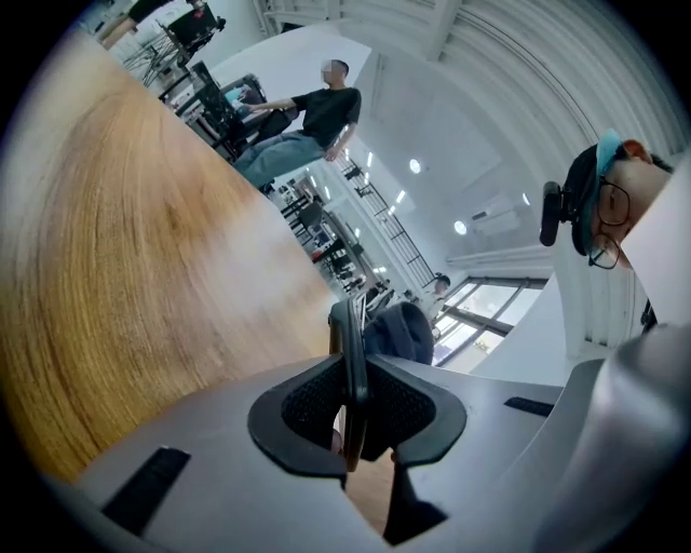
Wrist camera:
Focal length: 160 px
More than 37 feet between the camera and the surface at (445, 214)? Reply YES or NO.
NO
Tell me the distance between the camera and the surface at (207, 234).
0.6 feet
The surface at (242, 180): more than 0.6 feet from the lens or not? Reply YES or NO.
YES
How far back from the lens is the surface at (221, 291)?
0.5 feet
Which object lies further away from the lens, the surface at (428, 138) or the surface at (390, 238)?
the surface at (390, 238)
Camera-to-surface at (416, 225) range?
20.3 feet
